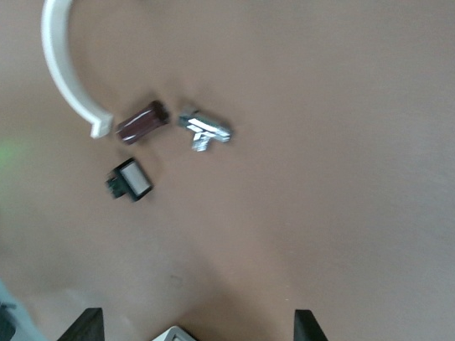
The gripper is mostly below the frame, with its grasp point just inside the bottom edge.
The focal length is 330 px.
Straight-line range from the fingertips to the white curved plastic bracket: 14.2 in.
